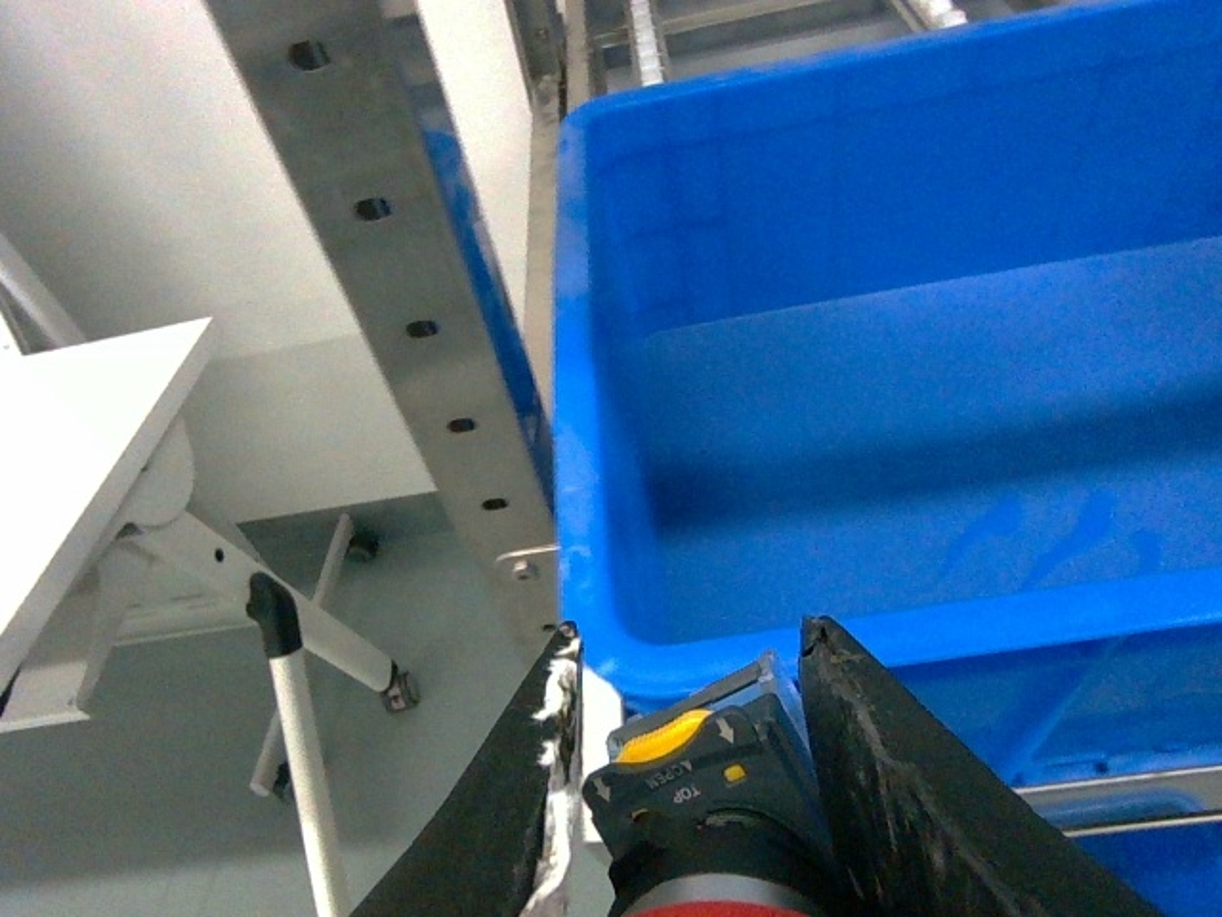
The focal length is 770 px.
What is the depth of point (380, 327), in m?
0.302
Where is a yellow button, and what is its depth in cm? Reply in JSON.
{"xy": [652, 746], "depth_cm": 9.1}
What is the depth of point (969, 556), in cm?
39.1
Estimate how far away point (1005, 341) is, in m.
0.465
